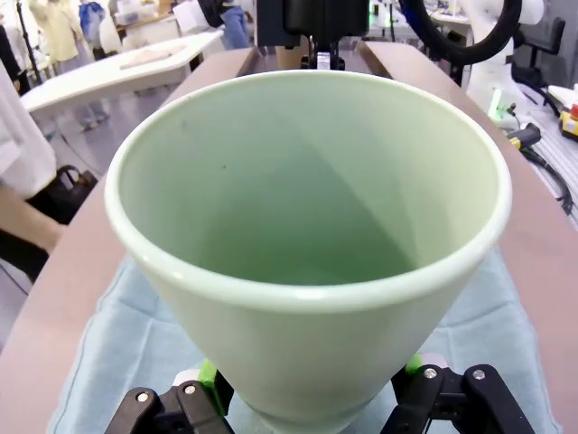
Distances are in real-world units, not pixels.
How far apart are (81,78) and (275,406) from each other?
1.534 m

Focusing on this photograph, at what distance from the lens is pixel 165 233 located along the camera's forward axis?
0.095 metres

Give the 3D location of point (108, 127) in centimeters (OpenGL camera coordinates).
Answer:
(-182.5, 104.4, -273.5)

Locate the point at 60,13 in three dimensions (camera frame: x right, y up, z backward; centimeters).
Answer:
(-212.0, 200.6, -189.7)

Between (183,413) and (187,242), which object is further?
(187,242)

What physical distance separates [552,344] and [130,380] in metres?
0.315

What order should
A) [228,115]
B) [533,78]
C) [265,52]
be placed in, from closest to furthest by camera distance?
[228,115]
[265,52]
[533,78]

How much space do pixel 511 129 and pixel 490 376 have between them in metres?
0.858

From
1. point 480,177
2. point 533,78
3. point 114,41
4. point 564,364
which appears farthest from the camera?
point 114,41

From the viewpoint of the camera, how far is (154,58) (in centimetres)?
101.3

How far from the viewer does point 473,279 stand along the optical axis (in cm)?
22.3

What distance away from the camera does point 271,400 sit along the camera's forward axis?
9.2 cm

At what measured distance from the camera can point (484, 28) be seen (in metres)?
0.617

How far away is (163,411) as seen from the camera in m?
0.089

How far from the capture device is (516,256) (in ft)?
0.833

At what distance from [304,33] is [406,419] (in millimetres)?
228

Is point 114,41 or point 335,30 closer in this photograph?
point 335,30

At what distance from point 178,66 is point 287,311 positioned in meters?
1.086

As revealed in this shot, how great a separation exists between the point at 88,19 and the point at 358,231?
5801 millimetres

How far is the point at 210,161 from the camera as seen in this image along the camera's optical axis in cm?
11.1

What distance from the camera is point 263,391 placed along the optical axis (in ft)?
0.285

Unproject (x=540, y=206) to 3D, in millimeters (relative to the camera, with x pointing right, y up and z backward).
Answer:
(280, 32, -298)

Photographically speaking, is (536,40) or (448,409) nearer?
(448,409)
